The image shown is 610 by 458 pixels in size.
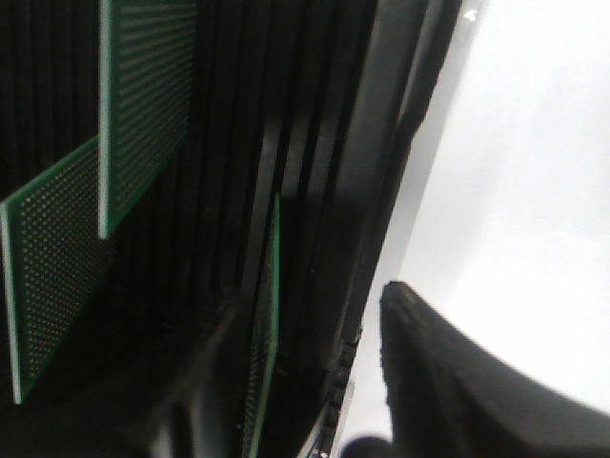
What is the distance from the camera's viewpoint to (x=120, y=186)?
0.102 meters

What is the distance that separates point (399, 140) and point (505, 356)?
9.8 centimetres

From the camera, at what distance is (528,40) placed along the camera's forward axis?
147mm

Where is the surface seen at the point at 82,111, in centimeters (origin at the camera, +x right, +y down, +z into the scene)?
(-8.0, -3.5, 16.9)

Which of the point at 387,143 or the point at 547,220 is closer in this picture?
the point at 387,143

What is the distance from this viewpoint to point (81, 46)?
160 millimetres

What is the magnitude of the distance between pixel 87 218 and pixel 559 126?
152mm

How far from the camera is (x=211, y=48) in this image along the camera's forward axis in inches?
5.82

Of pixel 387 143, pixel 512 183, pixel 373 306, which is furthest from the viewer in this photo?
pixel 373 306

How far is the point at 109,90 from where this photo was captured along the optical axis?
0.086 m

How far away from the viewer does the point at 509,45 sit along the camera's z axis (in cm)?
14.9

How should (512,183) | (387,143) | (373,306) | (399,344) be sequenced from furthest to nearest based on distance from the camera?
(373,306) > (512,183) > (387,143) > (399,344)

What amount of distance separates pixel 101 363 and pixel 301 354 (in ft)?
0.233

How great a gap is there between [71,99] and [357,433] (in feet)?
0.584

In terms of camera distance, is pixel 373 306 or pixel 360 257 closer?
pixel 360 257

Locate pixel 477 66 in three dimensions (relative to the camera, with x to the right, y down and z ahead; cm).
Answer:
(5.6, -4.6, 15.3)

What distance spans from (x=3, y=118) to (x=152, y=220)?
0.069 m

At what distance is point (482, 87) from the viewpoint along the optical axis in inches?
6.08

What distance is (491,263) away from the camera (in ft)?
0.563

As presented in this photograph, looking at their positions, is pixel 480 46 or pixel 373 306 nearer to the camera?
pixel 480 46

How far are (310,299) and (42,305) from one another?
82 mm

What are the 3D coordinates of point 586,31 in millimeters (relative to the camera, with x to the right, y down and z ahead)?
(84, -53, 141)

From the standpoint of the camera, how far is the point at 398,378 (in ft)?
0.322
